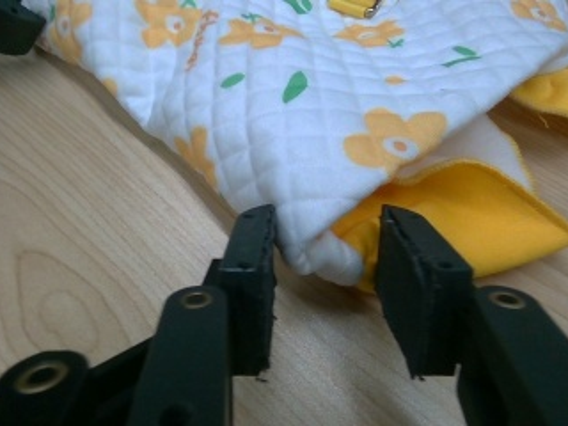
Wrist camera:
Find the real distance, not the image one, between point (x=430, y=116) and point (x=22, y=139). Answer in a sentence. The segment joining point (x=430, y=116) and point (x=22, y=139) has a length of 15.4 cm.
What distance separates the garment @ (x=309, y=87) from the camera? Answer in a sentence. The depth of the garment @ (x=309, y=87) is 10.4 cm.
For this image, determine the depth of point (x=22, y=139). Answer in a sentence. Point (x=22, y=139) has a depth from the camera of 15.6 cm.
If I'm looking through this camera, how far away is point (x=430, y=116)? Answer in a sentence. The z-distance from the camera to point (x=430, y=116) is 9.6 cm.
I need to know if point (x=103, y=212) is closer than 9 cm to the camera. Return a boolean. false
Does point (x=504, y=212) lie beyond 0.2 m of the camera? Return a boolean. false
